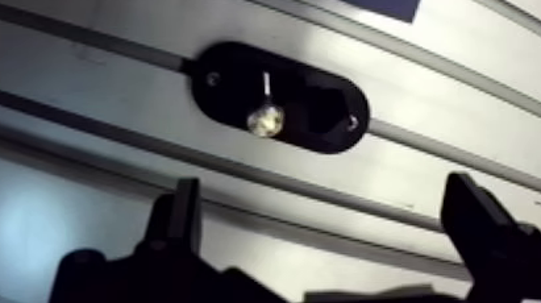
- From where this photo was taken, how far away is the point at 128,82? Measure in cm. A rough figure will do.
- Around 27 centimeters.
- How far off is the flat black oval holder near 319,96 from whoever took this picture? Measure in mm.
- About 278 millimeters.
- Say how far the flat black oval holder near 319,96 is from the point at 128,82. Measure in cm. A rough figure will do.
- About 11 centimeters.
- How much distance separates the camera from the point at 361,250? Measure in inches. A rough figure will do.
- About 13 inches.
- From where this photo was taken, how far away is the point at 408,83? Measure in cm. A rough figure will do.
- Around 29 centimeters.
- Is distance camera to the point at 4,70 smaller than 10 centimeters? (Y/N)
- N
